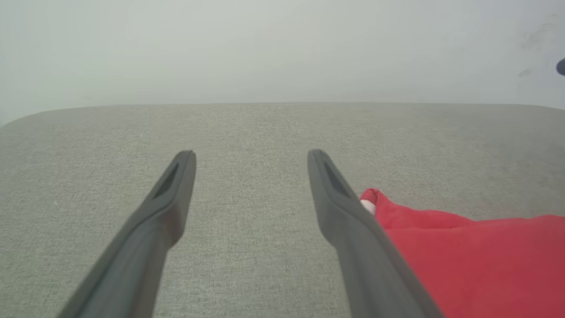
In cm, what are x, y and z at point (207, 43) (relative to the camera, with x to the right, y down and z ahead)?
(-16.5, -25.8, 60.3)

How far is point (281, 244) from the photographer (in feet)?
0.803

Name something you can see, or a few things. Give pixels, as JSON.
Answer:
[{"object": "garment", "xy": [501, 275]}]

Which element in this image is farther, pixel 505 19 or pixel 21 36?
pixel 505 19

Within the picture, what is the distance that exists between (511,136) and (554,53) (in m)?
0.541

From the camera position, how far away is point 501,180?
0.337 m

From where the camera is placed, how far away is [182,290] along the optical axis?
20.7 cm

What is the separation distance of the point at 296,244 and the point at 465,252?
12.6 centimetres

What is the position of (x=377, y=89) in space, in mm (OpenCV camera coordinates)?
(239, -177, 720)

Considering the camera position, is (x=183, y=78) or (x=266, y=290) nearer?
(x=266, y=290)

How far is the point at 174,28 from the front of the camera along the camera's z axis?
0.578 metres

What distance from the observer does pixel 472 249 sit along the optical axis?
221mm

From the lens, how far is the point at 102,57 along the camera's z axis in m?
0.590

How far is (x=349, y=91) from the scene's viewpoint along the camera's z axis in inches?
28.01

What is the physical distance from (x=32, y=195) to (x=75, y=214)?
6.4cm

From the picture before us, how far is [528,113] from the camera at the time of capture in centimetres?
52.9

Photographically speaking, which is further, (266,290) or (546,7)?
(546,7)

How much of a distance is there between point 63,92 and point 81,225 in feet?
1.831
